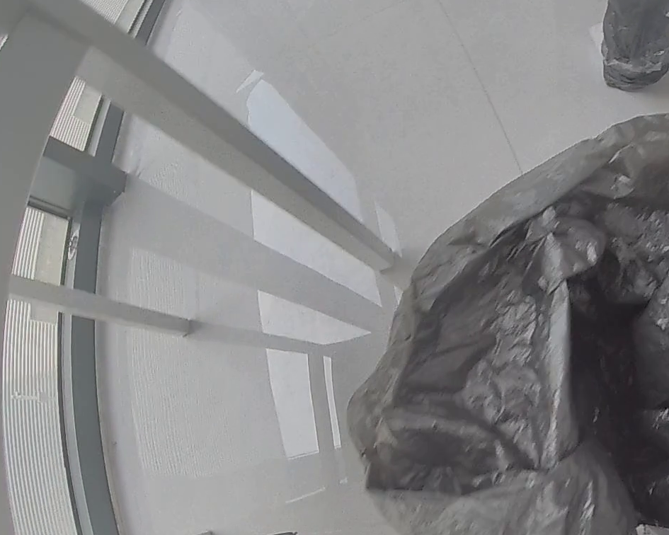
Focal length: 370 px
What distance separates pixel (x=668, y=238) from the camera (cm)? Approx. 11.2 centimeters
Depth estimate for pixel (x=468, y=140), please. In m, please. Approx. 0.445 meters
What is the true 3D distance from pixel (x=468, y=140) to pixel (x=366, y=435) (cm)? Approx. 41.1 centimeters
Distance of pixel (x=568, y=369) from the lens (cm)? Approx. 10.2 centimeters
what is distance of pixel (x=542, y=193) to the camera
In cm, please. Approx. 13.3 centimeters
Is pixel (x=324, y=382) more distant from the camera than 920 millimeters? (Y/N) N
